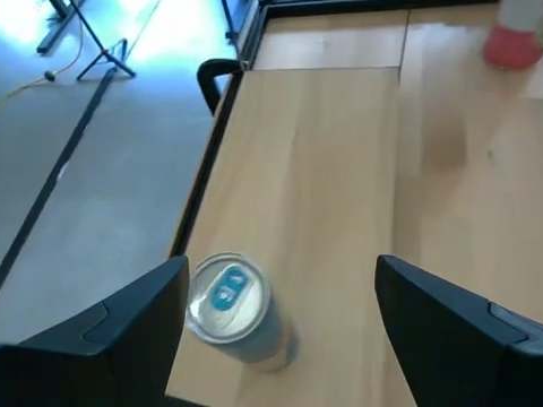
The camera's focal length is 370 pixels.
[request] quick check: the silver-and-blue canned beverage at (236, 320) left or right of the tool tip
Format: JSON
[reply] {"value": "left"}
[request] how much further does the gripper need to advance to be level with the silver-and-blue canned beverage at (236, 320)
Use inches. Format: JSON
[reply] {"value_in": 2.5}
